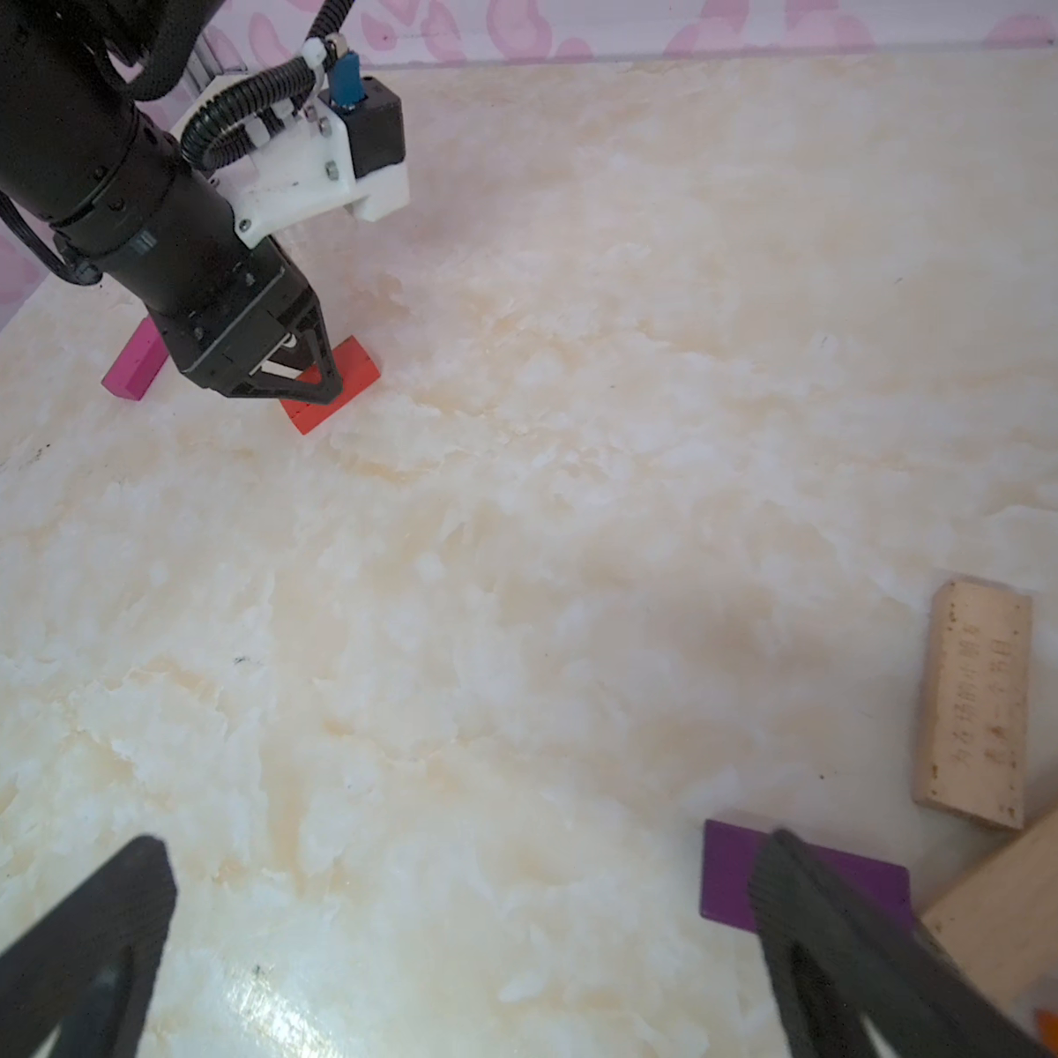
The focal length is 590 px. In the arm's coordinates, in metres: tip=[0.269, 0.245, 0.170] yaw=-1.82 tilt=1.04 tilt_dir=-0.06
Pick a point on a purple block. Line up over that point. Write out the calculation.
Purple block: at (890, 875)
Going straight down, the gripper lands at: (578, 897)
Error right in the picture ≈ 0.100 m
Error up in the picture ≈ 0.005 m
Picture right, in the arm's axes = (cos(yaw), sin(yaw)) = (cos(-1.82), sin(-1.82)) = (-0.247, -0.969)
Picture up, in the arm's axes = (-sin(yaw), cos(yaw)) = (0.969, -0.247)
Move = error right × picture right + error up × picture up = 0.100 × (-0.247, -0.969) + 0.005 × (0.969, -0.247) = (-0.020, -0.098) m
New position = tip + move = (0.269, 0.245) + (-0.020, -0.098) = (0.249, 0.147) m
Length of the move = √((-0.020)² + (-0.098)²) = 0.100 m
Lined up to begin with (within 0.02 m)? 0.100 ≥ 0.02, so no
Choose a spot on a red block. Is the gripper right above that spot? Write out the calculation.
Red block: at (361, 372)
Going straight down, the gripper lands at: (578, 897)
Error right in the picture ≈ -0.094 m
Error up in the picture ≈ 0.244 m
Picture right, in the arm's axes = (cos(yaw), sin(yaw)) = (cos(-1.82), sin(-1.82)) = (-0.247, -0.969)
Picture up, in the arm's axes = (-sin(yaw), cos(yaw)) = (0.969, -0.247)
Move = error right × picture right + error up × picture up = -0.094 × (-0.247, -0.969) + 0.244 × (0.969, -0.247) = (0.260, 0.031) m
New position = tip + move = (0.269, 0.245) + (0.260, 0.031) = (0.529, 0.276) m
Length of the move = √(0.260² + 0.031²) = 0.262 m
Lined up (within 0.02 m)? 0.262 ≥ 0.02, so no
